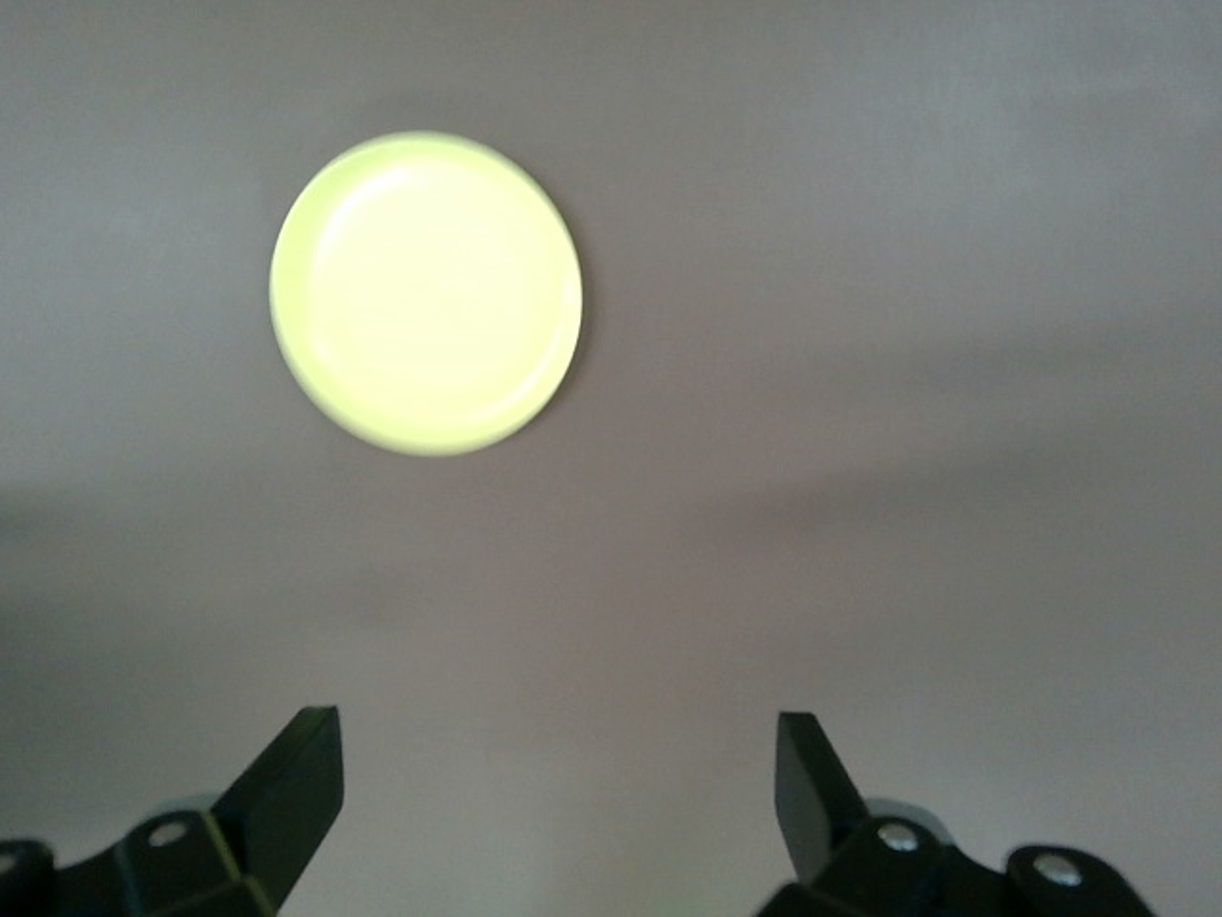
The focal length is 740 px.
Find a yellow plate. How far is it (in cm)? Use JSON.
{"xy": [426, 272], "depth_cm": 44.7}
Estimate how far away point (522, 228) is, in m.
0.440
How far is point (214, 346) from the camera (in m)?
0.460
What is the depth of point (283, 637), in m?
0.510
